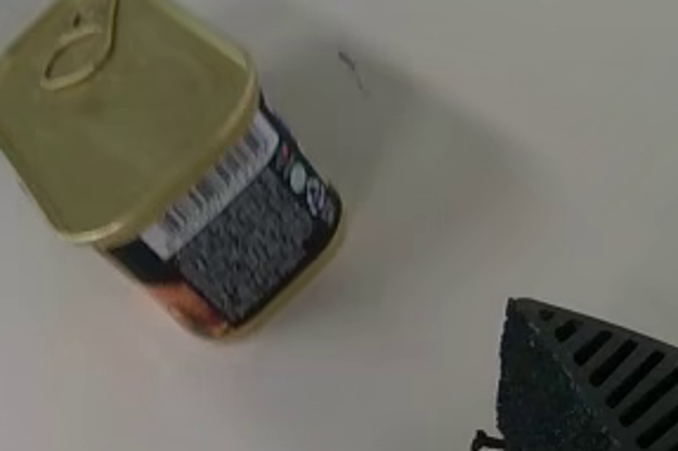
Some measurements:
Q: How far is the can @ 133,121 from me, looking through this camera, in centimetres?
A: 21.0 cm
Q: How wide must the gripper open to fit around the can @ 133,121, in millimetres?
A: 52 mm
